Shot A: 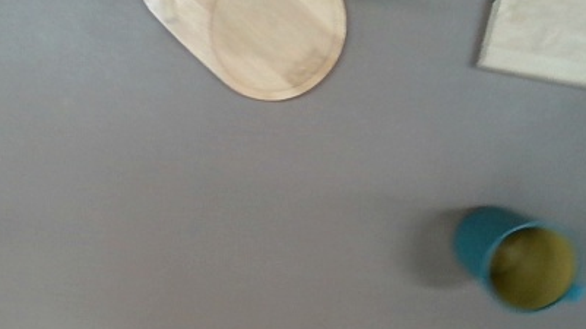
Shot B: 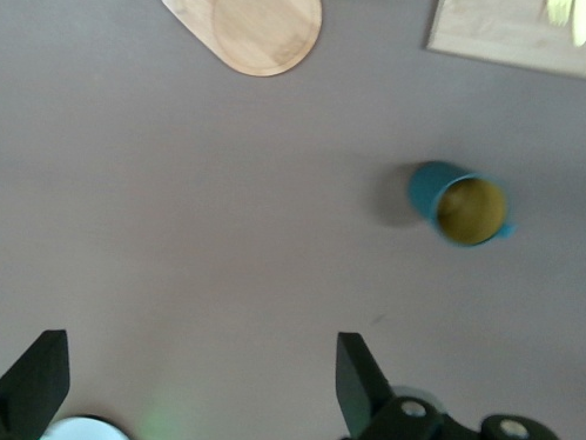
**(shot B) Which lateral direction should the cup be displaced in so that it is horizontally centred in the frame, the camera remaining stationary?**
Left.

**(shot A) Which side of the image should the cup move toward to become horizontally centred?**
Left.

